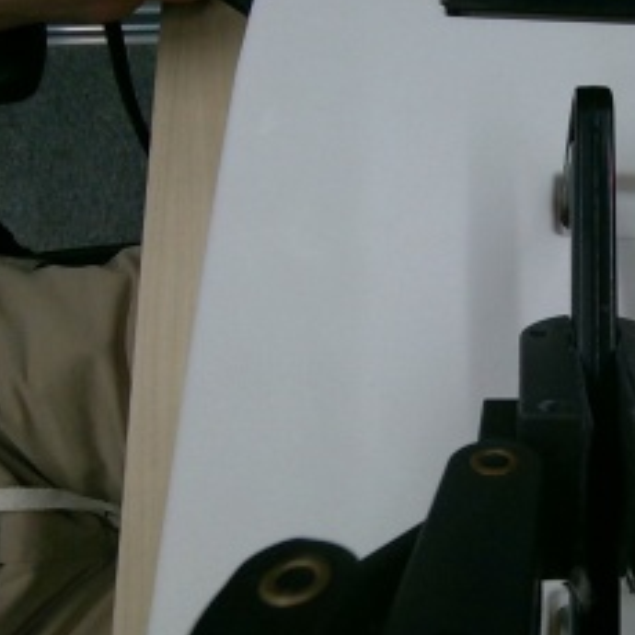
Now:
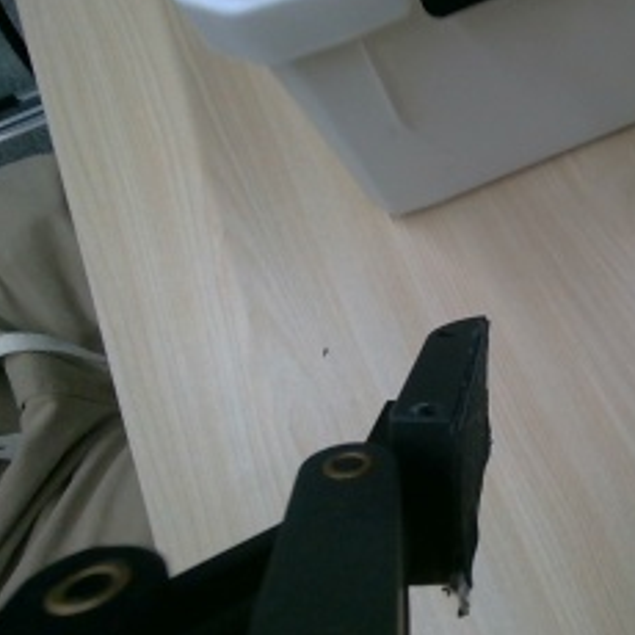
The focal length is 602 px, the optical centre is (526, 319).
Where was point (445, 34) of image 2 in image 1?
out of view
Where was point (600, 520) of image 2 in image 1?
out of view
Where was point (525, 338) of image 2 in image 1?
out of view
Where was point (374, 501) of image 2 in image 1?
on the gripper
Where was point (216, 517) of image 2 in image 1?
out of view
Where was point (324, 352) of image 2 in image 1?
out of view
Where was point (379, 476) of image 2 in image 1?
on the gripper
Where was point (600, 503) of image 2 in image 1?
out of view
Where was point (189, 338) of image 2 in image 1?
out of view
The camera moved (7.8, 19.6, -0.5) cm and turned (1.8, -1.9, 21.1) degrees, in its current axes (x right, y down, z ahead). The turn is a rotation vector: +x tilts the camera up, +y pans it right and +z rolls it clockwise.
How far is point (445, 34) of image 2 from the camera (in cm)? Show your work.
Same point in image 1: out of view, so can't triangulate
Depth ≈ 17.5 cm
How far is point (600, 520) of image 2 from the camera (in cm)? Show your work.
Same point in image 1: out of view, so can't triangulate
Depth ≈ 23.0 cm
